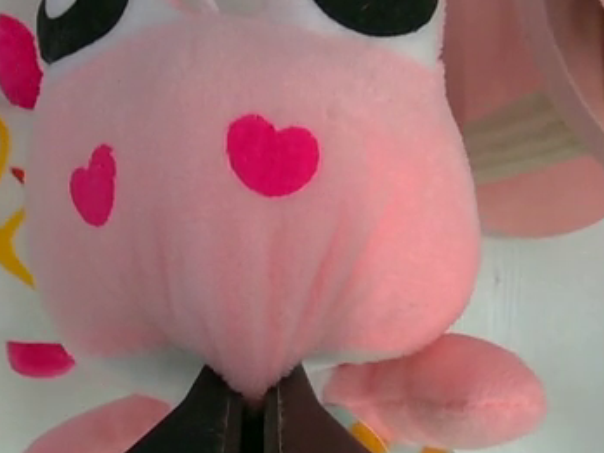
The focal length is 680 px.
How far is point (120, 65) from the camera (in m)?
0.125
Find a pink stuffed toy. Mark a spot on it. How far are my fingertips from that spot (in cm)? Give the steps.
Where the fingertips would meet: pixel (254, 362), depth ≈ 14.9 cm
Pink stuffed toy: pixel (250, 203), depth ≈ 11.2 cm
Forward = object depth - fingertip depth = 11.2 - 14.9 = -3.7 cm
Right of the fingertips ≈ -0.1 cm
Down from the fingertips ≈ -3.1 cm
Total distance = sqrt(forward^2 + right^2 + down^2) = sqrt((-3.7)^2 + (-0.1)^2 + (-3.1)^2) = 4.8 cm
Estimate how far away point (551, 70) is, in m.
0.213
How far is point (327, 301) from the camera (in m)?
0.119
